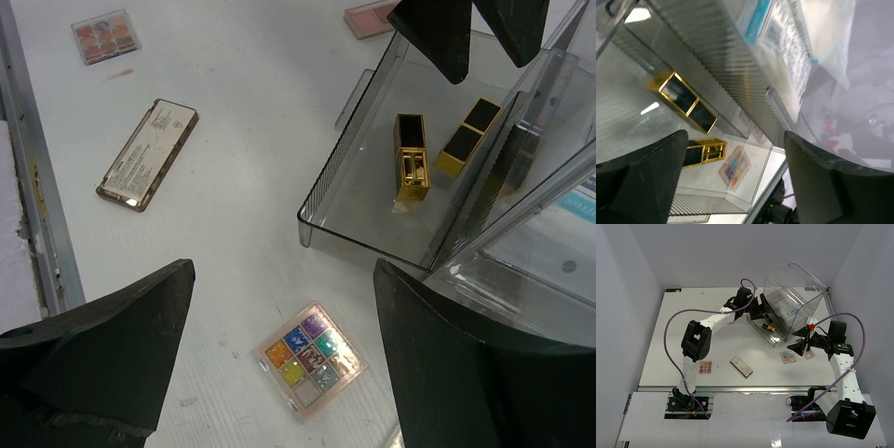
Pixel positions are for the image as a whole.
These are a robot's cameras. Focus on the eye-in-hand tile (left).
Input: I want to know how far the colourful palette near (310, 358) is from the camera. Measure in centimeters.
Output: Around 30.6 centimeters
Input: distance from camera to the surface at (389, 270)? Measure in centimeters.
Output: Around 13.0 centimeters
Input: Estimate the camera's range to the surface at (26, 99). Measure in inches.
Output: Around 16.7 inches
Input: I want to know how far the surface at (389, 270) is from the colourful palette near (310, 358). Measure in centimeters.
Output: Around 20.1 centimeters
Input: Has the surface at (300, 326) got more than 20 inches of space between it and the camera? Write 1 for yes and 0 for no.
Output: 0
